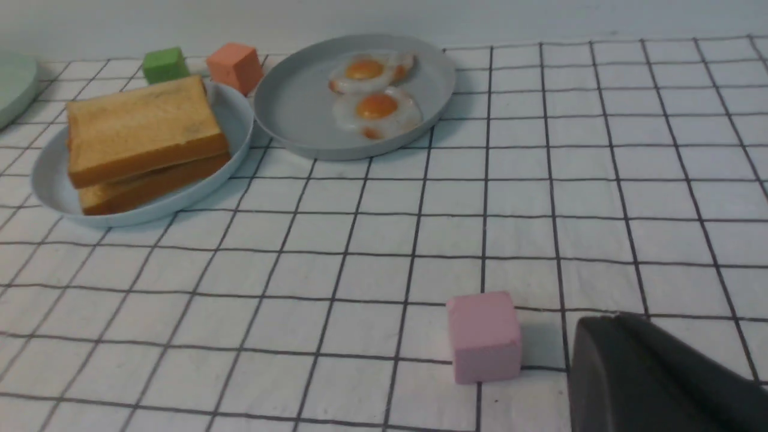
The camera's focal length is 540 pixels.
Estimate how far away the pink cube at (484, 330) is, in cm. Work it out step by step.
True span ≈ 4.7 cm
Endpoints: (480, 294), (490, 380)
Span in the image = √((490 - 480)² + (380 - 294)²) = 87 px
Depth = focal length × true span / span in the image = 540 × 4.7 / 87 = 29.2 cm
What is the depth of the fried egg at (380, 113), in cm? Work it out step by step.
True span ≈ 7.6 cm
Endpoints: (335, 121), (418, 107)
Span in the image = √((418 - 335)² + (121 - 107)²) = 84 px
Depth = focal length × true span / span in the image = 540 × 7.6 / 84 = 48.9 cm
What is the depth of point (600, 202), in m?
0.39
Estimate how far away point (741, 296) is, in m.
0.32
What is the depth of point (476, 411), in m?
0.29
